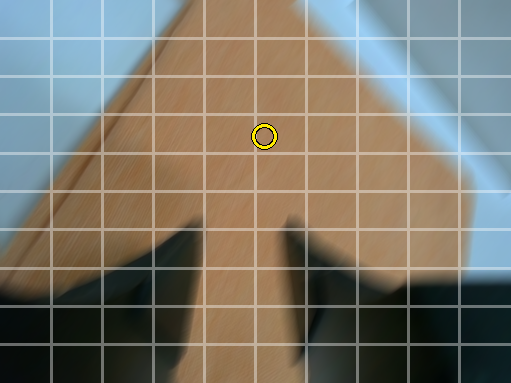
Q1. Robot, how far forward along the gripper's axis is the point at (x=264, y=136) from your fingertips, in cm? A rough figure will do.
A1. 12 cm.

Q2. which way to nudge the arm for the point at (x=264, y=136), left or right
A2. Right.

